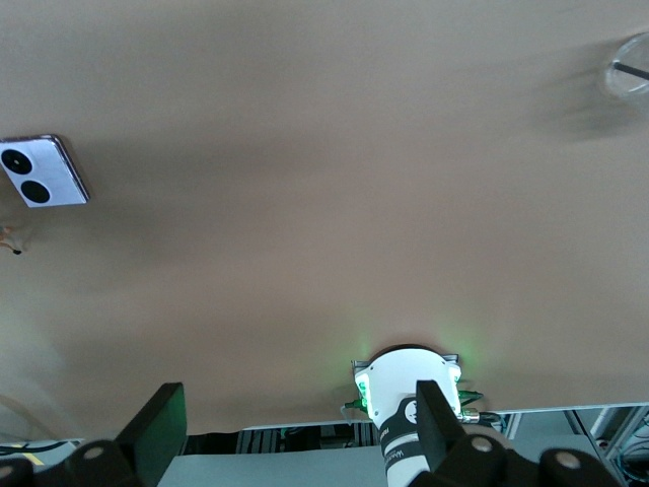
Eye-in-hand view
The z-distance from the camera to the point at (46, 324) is 63.5 cm.
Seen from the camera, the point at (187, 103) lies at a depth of 42.3 cm.
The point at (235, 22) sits 37.7 cm from the camera.
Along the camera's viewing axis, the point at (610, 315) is 61.9 cm out.
